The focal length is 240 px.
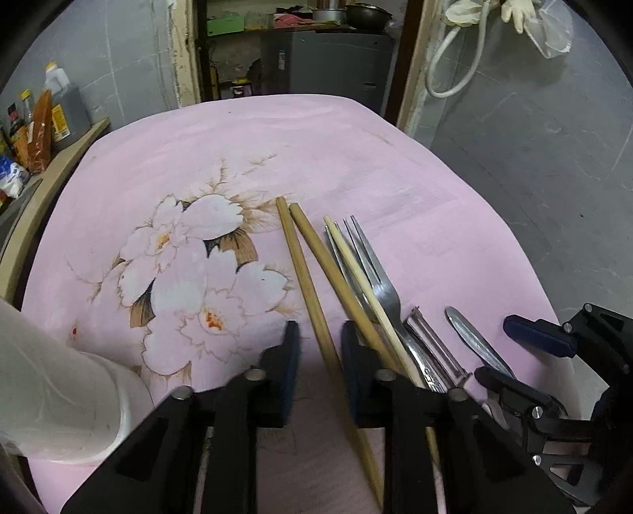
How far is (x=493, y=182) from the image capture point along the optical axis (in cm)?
58.4

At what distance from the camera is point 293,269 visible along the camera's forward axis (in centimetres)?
14.3

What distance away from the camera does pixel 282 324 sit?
122 millimetres

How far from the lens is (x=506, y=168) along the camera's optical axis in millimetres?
518

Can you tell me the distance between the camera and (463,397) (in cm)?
6.2

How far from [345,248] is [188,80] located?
62.7 cm

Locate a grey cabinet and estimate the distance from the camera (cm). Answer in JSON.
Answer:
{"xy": [328, 59], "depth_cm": 72.8}

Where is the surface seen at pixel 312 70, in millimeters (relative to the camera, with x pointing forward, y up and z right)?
(753, 803, -21)

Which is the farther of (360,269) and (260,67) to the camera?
(260,67)

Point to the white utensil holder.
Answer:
[51,391]

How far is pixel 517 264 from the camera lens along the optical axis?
0.153 meters

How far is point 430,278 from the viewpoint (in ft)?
0.465

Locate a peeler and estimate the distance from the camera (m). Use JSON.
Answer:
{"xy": [433, 348], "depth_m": 0.119}

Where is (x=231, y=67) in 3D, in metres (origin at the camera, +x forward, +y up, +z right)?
(1.170, 1.380, -0.595)

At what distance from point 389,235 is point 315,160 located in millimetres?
102

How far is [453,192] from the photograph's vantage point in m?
0.191

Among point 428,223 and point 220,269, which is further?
point 428,223

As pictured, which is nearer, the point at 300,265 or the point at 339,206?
the point at 300,265

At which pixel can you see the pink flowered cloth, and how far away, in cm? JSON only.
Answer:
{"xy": [357, 150], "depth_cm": 22.2}

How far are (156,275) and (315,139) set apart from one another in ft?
0.655

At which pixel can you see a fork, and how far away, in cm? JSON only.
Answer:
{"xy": [376, 276], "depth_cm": 14.0}

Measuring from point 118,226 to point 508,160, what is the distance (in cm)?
85.6
